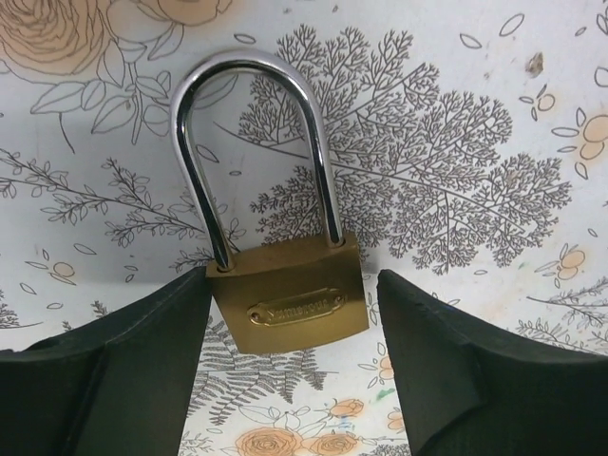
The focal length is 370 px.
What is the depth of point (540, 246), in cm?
15.4
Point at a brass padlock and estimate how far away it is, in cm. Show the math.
Pixel: (290, 294)
Endpoints: (200, 216), (333, 182)
Apparent size = sqrt((333 - 200)**2 + (216 - 182)**2) = 137 px
Physical size ~ 4.7 cm
Distance = focal length * physical size / apparent size = 370 * 4.7 / 137 = 12.7 cm
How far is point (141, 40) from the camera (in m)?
0.103
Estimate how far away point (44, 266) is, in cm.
14.3
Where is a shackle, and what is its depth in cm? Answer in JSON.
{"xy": [254, 62], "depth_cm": 10.7}
